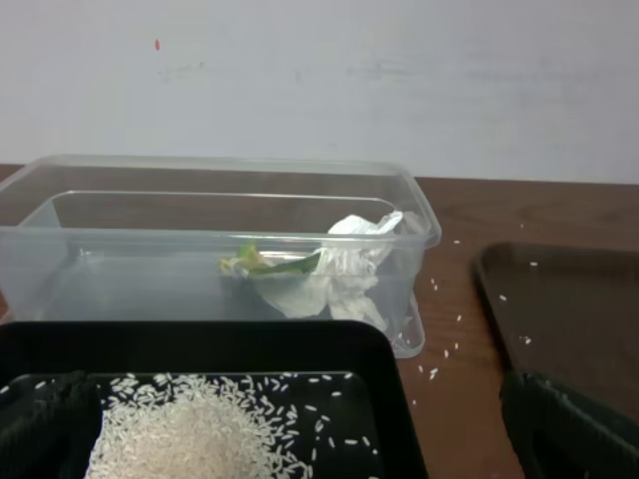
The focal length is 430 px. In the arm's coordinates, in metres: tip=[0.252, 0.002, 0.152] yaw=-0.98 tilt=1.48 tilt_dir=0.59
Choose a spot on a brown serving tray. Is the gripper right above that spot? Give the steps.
Brown serving tray: pixel (605, 319)
Going straight down, the gripper lands: below the picture
Error right in the picture ≈ 0.263 m
Error up in the picture ≈ 0.210 m
Picture right, in the arm's axes = (cos(yaw), sin(yaw)) = (cos(-0.98), sin(-0.98)) = (0.557, -0.830)
Picture up, in the arm's axes = (-sin(yaw), cos(yaw)) = (0.830, 0.557)
Move = error right × picture right + error up × picture up = 0.263 × (0.557, -0.830) + 0.210 × (0.830, 0.557) = (0.321, -0.101) m
Goal = tip + move = (0.252, 0.002) + (0.321, -0.101) = (0.573, -0.099) m
Distance to move = √(0.321² + (-0.101)²) = 0.337 m
Lined up (within 0.02 m)? 0.337 ≥ 0.02, so no
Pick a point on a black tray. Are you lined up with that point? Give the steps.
Black tray: pixel (21, 353)
Going straight down, the gripper lands: below the picture
Error right in the picture ≈ -0.182 m
Error up in the picture ≈ 0.144 m
Picture right, in the arm's axes = (cos(yaw), sin(yaw)) = (cos(-0.98), sin(-0.98)) = (0.557, -0.830)
Picture up, in the arm's axes = (-sin(yaw), cos(yaw)) = (0.830, 0.557)
Move = error right × picture right + error up × picture up = -0.182 × (0.557, -0.830) + 0.144 × (0.830, 0.557) = (0.018, 0.231) m
Goal = tip + move = (0.252, 0.002) + (0.018, 0.231) = (0.270, 0.233) m
Distance to move = √(0.018² + 0.231²) = 0.232 m
Lined up (within 0.02 m)? 0.232 ≥ 0.02, so no
